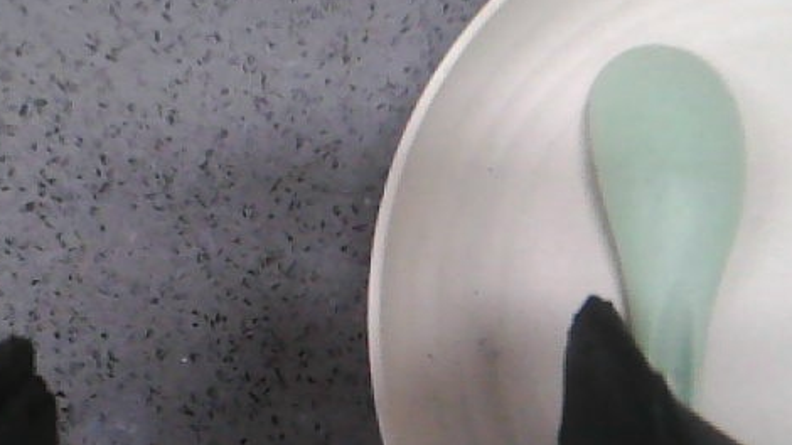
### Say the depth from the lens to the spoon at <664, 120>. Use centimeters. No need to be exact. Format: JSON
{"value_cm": 20}

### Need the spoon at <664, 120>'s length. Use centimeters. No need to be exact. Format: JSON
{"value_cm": 7}

